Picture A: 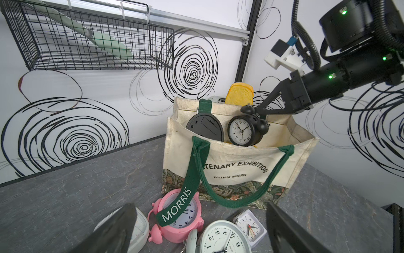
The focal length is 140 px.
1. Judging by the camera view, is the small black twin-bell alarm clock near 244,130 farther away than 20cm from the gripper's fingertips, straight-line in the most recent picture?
Yes.
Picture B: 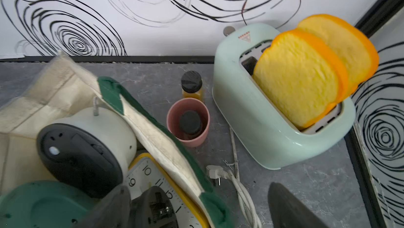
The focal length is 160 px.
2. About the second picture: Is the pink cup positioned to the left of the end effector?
Yes.
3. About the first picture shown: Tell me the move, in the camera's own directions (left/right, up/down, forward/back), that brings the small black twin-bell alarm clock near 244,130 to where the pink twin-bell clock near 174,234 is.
16cm to the left, 20cm down and 5cm back.
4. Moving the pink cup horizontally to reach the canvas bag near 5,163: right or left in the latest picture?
Left.
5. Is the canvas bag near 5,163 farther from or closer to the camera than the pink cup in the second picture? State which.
Closer.
